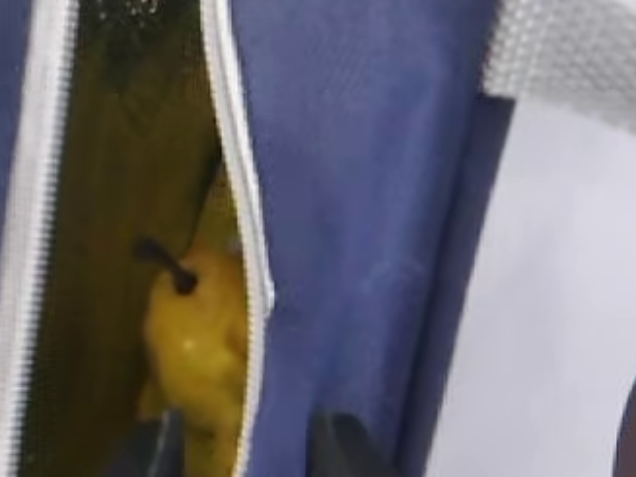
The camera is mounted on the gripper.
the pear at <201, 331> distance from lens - 20.3 cm
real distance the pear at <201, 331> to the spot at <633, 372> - 9.1 cm
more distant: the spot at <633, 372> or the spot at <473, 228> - the spot at <633, 372>
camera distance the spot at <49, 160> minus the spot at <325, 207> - 2.7 cm
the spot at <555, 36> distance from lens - 13.0 cm
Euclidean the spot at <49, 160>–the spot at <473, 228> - 7.9 cm
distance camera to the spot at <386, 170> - 13.6 cm
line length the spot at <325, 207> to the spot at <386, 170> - 1.3 cm
